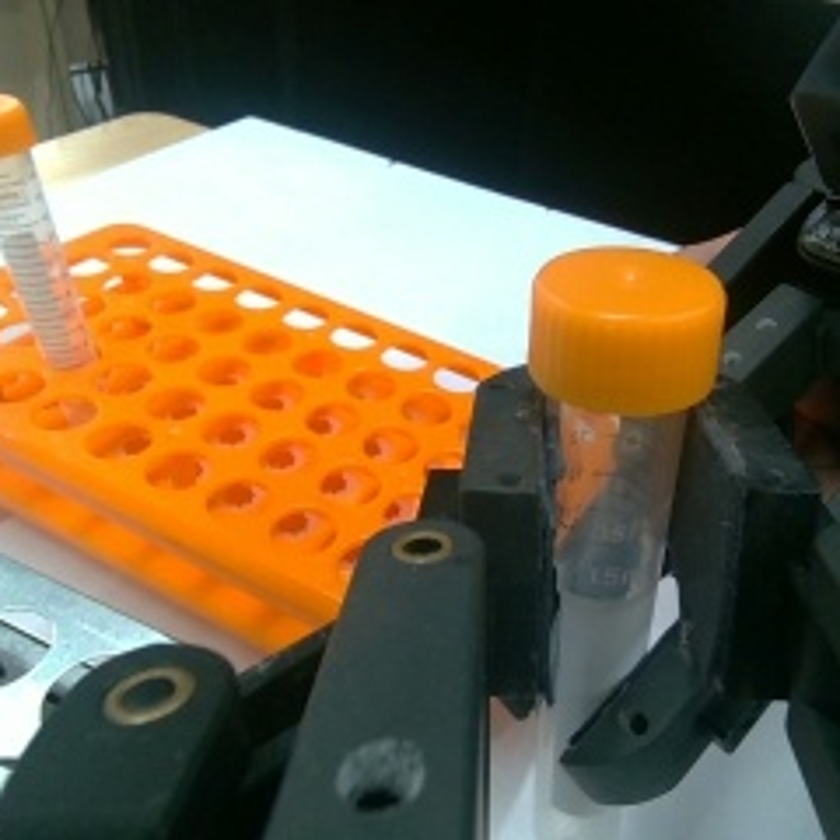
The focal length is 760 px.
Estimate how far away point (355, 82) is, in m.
1.236
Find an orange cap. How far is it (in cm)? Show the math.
Pixel: (628, 302)
Edge pixels: (533, 332), (719, 332)
Apparent size = 719 - 533 = 186 px
True size ≈ 2.0 cm
Depth = focal length × true size / apparent size = 760 × 2.0 / 186 = 8.2 cm
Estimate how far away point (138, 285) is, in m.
0.302
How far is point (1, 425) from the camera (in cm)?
22.5
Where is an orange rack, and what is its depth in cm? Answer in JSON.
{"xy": [215, 456], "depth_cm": 22.9}
